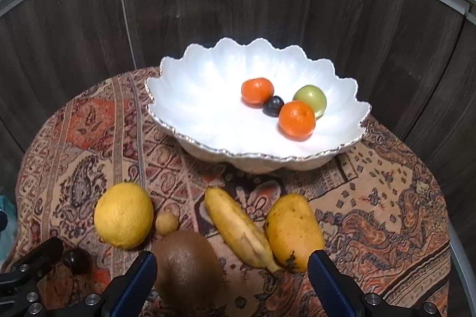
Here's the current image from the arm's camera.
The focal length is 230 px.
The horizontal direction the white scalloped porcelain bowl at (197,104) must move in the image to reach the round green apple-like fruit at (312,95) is right.
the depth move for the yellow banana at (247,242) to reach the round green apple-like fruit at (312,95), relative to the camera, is farther
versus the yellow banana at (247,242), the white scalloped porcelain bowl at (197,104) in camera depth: farther
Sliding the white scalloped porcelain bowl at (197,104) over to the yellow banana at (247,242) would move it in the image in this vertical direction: down.
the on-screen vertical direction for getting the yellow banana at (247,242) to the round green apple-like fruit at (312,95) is up
